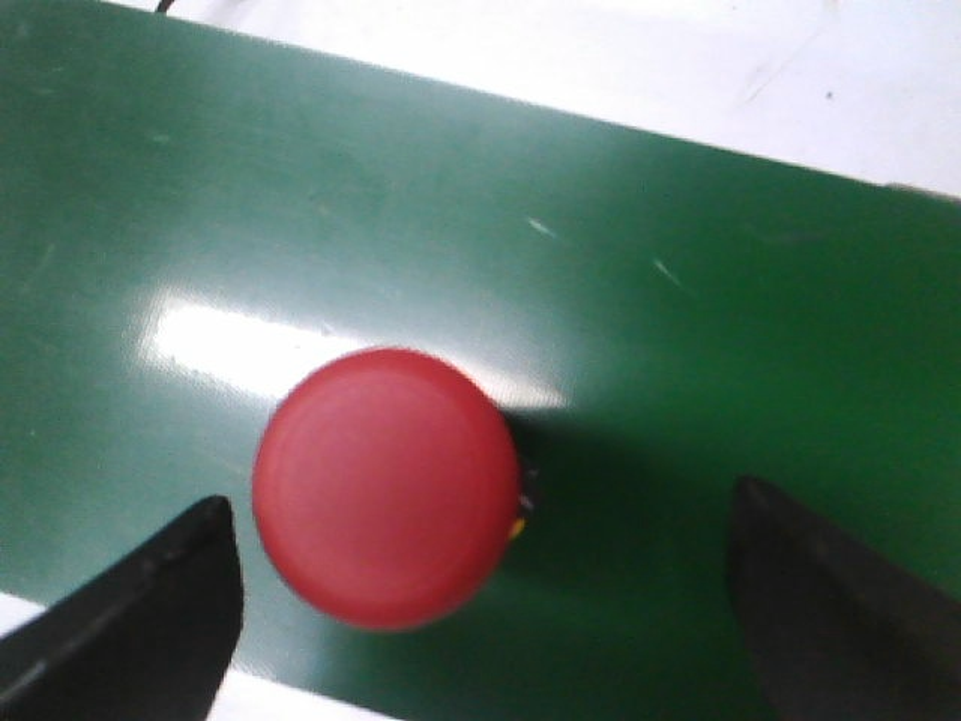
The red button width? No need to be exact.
Width-wise, the red button comes in at 3 cm.

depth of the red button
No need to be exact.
Seen from the camera, the red button lies at a depth of 9 cm.

